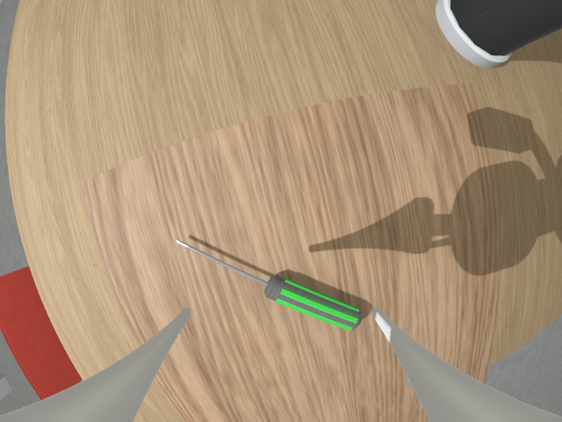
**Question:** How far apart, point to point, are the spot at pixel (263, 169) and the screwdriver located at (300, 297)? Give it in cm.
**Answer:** 9.8 centimetres

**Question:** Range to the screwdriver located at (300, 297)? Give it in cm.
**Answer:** 18.4 centimetres

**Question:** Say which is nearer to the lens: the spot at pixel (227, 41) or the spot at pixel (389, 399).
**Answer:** the spot at pixel (227, 41)

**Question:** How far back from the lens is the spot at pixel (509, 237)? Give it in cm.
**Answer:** 19.7 centimetres

